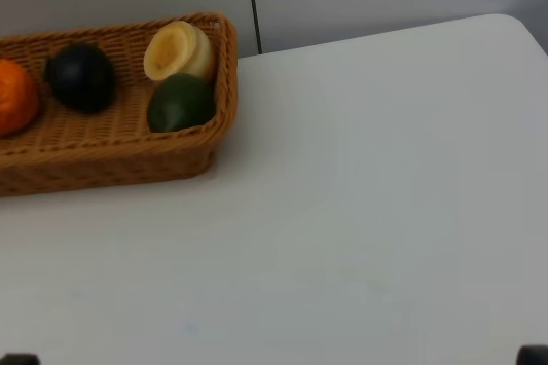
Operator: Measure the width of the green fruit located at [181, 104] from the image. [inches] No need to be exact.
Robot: Around 2 inches across.
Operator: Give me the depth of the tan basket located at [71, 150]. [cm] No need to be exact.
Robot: The camera is 49 centimetres from the tan basket located at [71, 150].
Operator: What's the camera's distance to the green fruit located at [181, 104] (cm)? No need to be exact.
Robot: 52 centimetres from the camera.
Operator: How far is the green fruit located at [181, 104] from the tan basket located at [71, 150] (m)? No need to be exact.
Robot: I'd say 0.10 metres.
